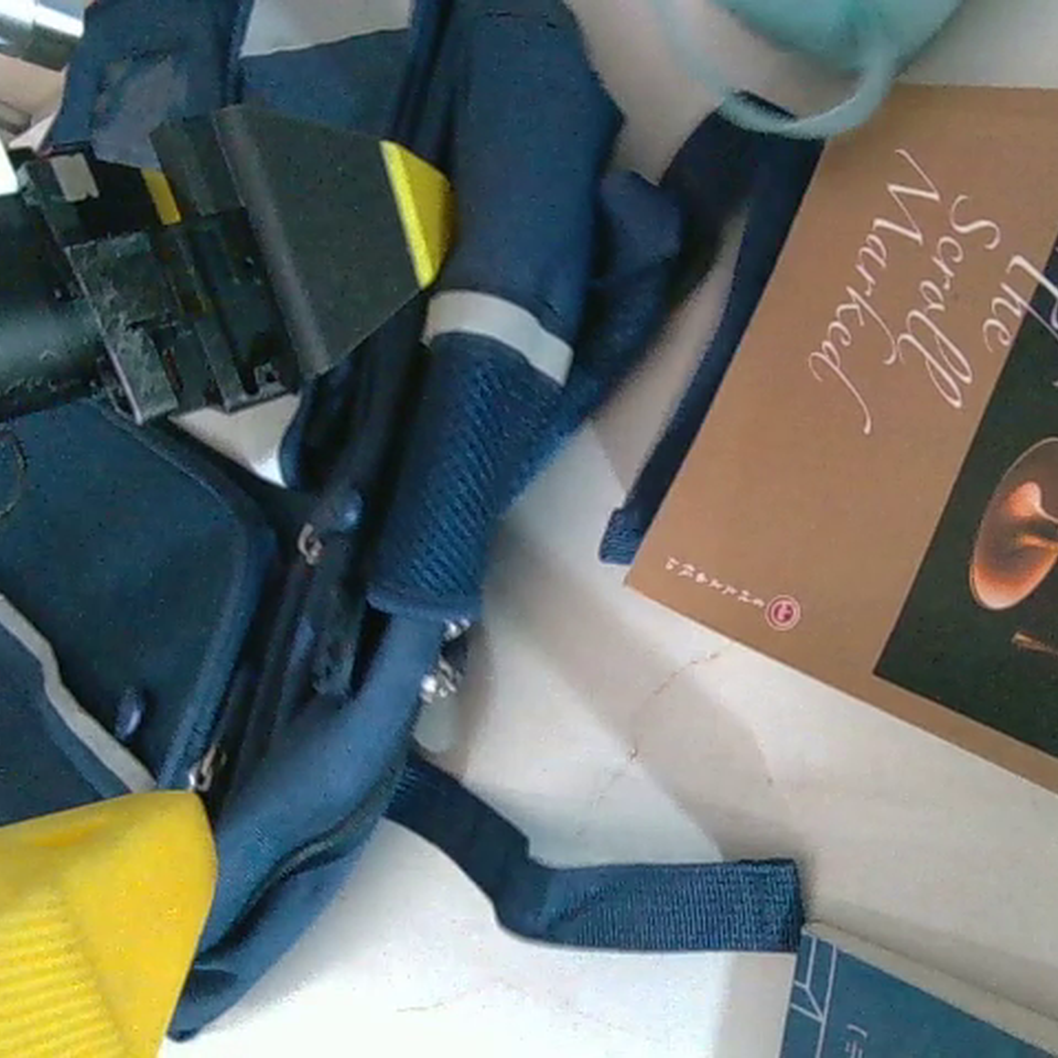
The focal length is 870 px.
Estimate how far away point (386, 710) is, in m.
0.24
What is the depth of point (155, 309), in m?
0.20
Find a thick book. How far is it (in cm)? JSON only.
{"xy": [862, 1001], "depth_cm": 19.7}
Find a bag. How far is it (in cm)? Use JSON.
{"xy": [177, 622], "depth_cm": 28.5}
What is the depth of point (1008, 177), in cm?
19.7
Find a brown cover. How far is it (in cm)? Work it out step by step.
Pixel: (1010, 479)
Edges: (983, 754), (1009, 91)
Span in the image = sqrt((1009 - 983)^2 + (754 - 91)^2) = 664 px
True span: about 15.1 cm
Depth = focal length * true span / span in the image = 870 * 15.1 / 664 = 19.8 cm
